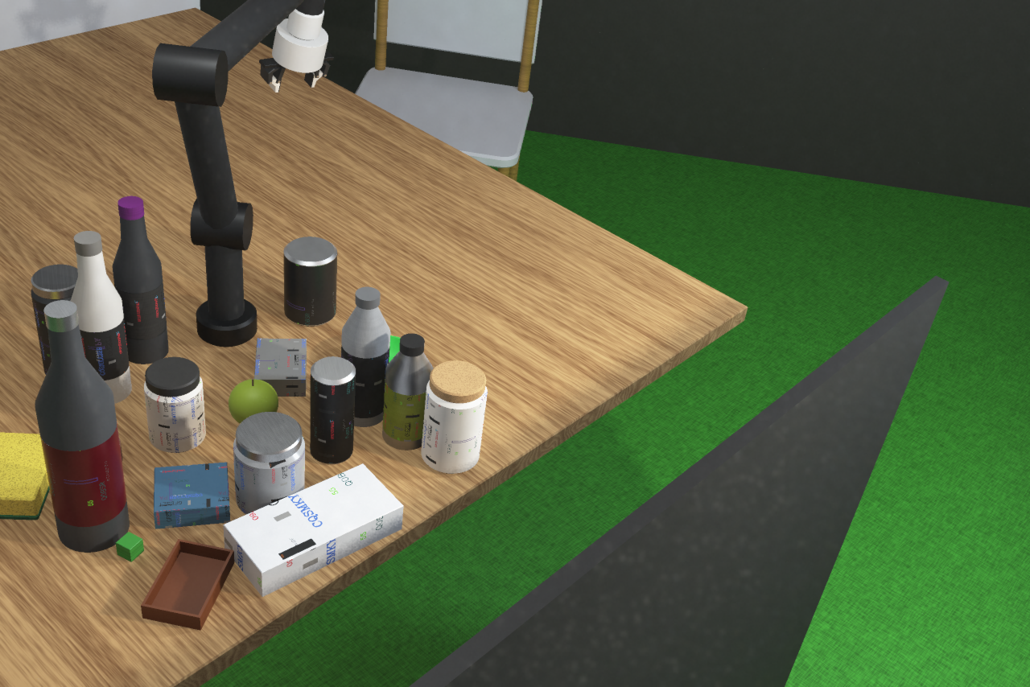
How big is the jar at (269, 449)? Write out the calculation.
Physical size ~ 10.4 cm
Endpoints: (269, 412), (269, 503)
Apparent size = 503 - 412 = 91 px
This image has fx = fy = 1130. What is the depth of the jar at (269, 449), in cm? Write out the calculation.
Depth = focal length * physical size / apparent size = 1130 * 10.4 / 91 = 129.1 cm
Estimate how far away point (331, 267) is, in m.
1.58
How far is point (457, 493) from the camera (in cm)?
138.3
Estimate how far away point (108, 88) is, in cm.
215.3
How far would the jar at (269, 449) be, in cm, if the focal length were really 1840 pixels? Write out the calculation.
Depth = focal length * physical size / apparent size = 1840 * 10.4 / 91 = 210.3 cm
